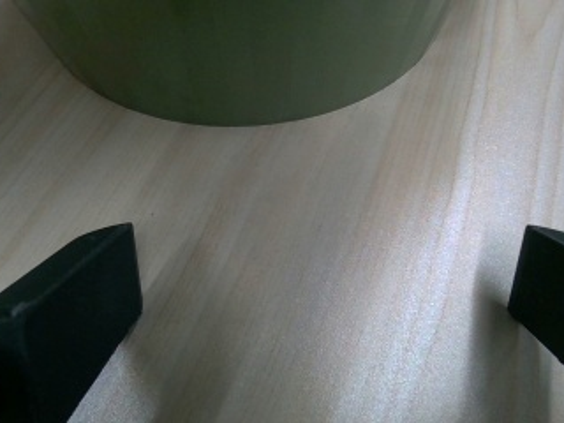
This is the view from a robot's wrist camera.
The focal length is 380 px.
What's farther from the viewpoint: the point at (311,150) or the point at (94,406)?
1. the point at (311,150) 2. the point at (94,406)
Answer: 1. the point at (311,150)
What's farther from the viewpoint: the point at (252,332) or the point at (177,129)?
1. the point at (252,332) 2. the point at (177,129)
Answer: 2. the point at (177,129)
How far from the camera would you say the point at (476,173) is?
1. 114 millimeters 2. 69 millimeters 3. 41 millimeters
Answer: 1. 114 millimeters
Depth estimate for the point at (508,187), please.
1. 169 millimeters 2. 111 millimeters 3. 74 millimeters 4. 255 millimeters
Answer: 2. 111 millimeters
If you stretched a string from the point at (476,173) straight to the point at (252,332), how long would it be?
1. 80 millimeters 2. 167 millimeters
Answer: 1. 80 millimeters
